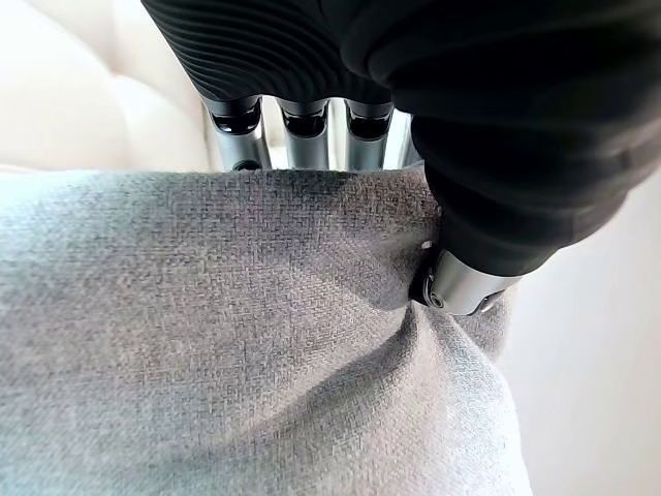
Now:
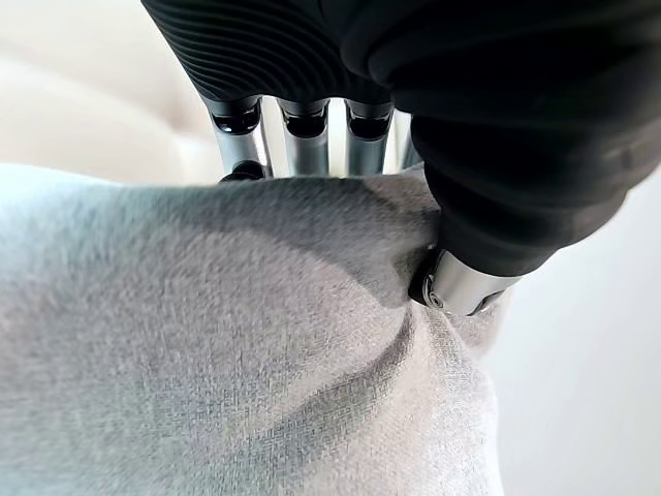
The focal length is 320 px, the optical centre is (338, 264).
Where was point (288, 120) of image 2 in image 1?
on the gripper
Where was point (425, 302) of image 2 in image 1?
on the gripper
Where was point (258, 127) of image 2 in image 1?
on the gripper
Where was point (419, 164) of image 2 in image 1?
on the gripper
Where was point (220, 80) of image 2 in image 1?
on the gripper
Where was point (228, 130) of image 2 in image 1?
on the gripper
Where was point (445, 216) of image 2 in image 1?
on the gripper
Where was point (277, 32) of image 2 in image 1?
on the gripper
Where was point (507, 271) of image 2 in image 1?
on the gripper
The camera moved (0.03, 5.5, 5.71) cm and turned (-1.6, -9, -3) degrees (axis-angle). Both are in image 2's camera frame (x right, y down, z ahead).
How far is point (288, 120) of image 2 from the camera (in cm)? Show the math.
In image 1: it moves with the camera, so can't triangulate
Estimated depth ≈ 12.9 cm
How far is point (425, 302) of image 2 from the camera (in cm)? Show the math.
In image 1: it moves with the camera, so can't triangulate
Estimated depth ≈ 9.7 cm
